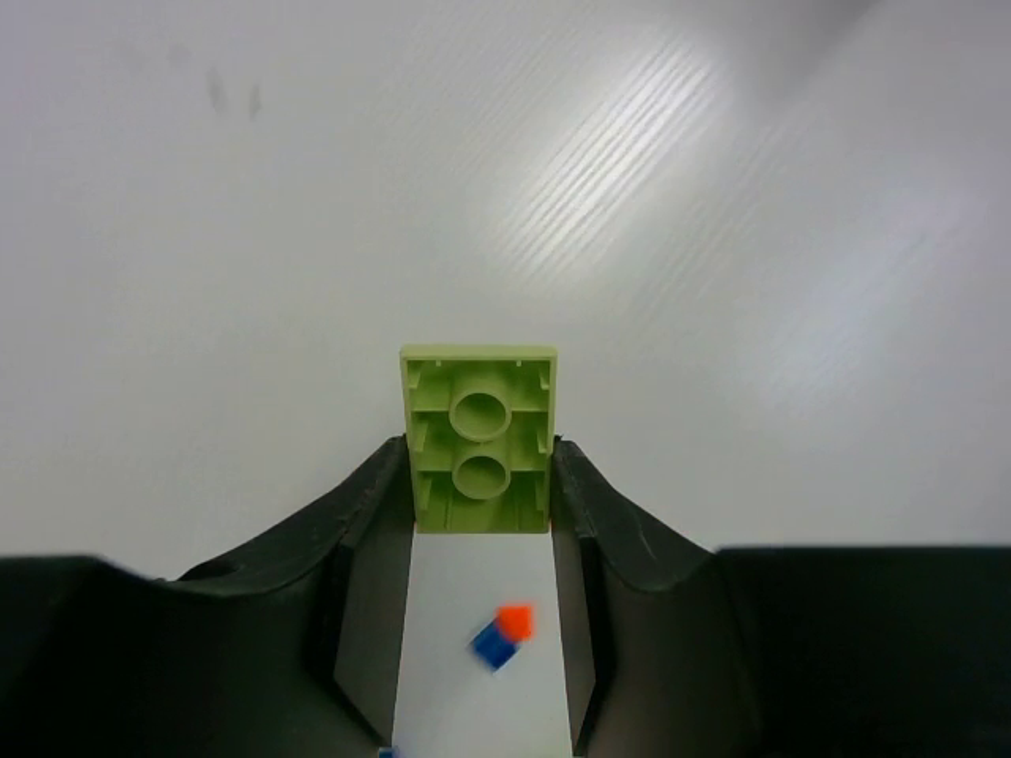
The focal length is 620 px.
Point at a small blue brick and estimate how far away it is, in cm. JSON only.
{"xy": [493, 648], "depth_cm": 28.5}
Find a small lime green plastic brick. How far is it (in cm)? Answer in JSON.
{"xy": [479, 401], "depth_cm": 13.5}
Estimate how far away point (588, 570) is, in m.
0.08
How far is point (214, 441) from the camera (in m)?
0.28
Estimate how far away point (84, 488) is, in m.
0.28
